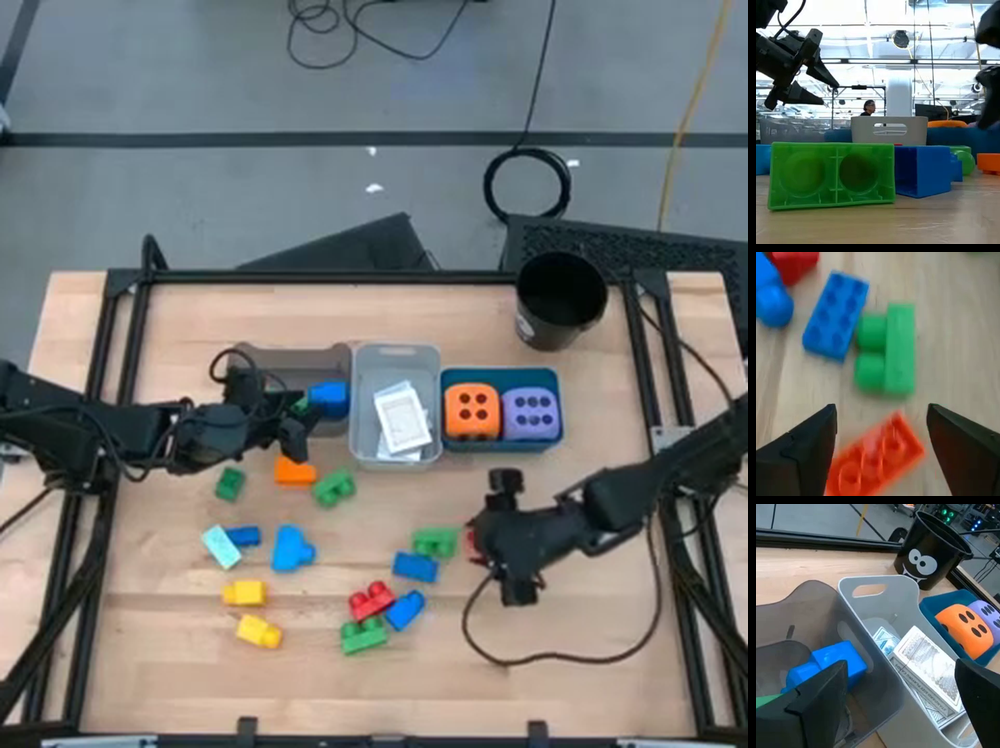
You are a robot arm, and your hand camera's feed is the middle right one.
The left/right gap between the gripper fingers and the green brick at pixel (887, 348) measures 0.3 inches to the right.
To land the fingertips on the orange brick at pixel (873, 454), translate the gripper 0.1 inches to the left, 1.6 inches down and 0.7 inches forward.
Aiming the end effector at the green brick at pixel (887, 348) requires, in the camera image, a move up.
